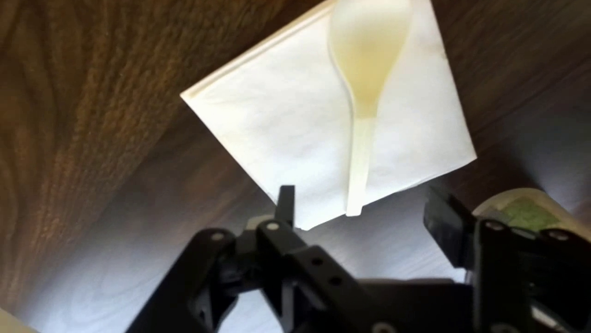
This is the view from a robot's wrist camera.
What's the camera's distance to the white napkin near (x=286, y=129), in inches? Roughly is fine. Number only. 7
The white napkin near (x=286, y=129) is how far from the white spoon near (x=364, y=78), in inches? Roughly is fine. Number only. 2
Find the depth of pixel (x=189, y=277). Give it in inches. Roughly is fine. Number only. 4
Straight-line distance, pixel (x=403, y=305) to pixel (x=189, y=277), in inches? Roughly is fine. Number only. 2
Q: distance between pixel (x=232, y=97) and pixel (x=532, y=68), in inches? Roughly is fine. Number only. 6
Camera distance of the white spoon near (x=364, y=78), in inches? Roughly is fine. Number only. 7
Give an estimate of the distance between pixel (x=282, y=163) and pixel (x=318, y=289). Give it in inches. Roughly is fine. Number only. 5
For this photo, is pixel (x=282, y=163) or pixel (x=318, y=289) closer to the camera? pixel (x=318, y=289)
